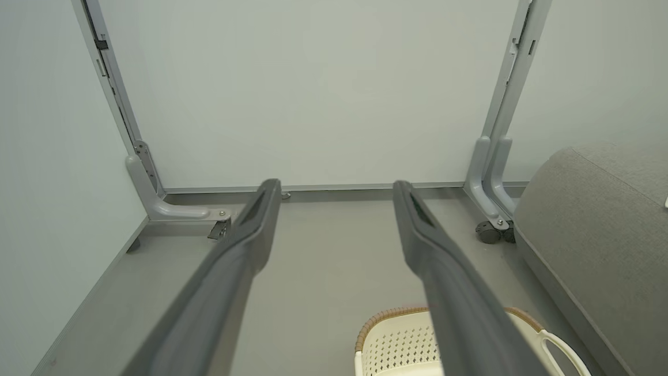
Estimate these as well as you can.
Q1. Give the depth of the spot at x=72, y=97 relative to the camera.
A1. Its depth is about 479 mm.

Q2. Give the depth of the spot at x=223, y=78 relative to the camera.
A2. Its depth is about 669 mm.

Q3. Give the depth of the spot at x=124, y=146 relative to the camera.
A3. Its depth is about 627 mm.

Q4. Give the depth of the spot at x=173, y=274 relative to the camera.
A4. Its depth is about 686 mm.

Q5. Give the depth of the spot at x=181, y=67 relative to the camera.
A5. Its depth is about 646 mm.

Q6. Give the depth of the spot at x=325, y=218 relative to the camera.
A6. Its depth is about 859 mm.

